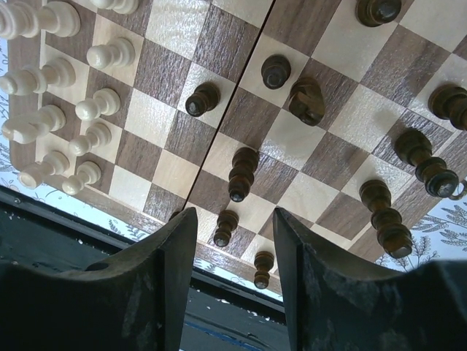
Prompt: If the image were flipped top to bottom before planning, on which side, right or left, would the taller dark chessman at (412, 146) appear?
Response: right

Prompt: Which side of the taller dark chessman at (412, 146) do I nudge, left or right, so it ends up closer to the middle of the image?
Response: right

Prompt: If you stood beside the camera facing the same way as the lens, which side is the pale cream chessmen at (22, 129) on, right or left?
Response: left

